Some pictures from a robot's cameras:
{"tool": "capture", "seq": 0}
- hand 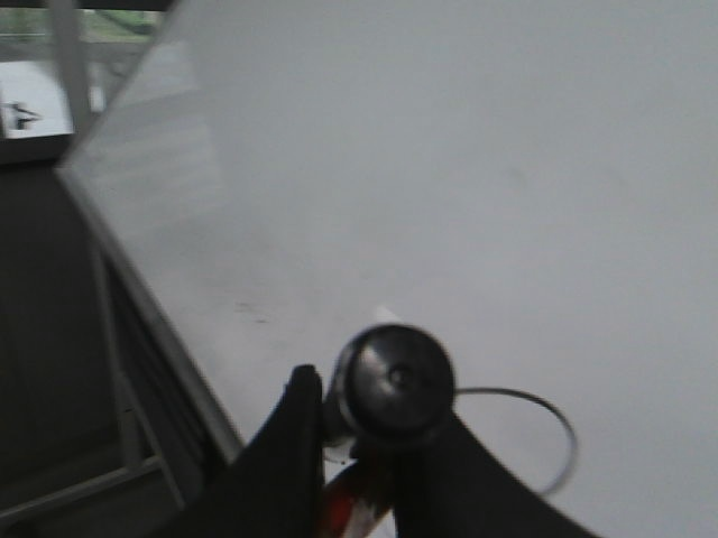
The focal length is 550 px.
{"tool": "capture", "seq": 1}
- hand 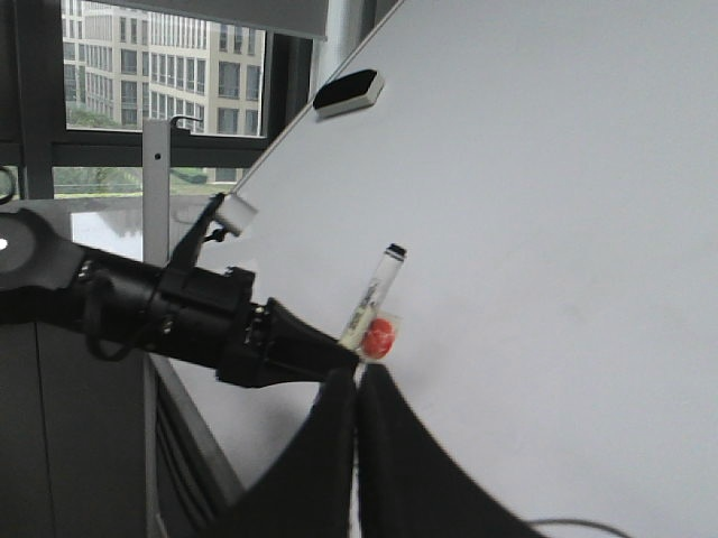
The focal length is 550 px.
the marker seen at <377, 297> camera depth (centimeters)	38.3
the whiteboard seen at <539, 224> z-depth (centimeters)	47.9
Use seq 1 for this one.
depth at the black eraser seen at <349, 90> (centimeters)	84.1
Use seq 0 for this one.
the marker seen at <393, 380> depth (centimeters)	7.3
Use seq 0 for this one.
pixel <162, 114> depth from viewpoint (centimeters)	71.0
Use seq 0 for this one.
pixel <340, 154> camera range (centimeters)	49.6
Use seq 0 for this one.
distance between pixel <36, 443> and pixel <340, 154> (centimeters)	103.4
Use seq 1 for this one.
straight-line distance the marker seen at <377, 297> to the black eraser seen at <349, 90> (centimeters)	54.0
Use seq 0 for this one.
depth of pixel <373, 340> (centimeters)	7.7
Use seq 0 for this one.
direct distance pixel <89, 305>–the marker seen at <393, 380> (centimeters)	109.8
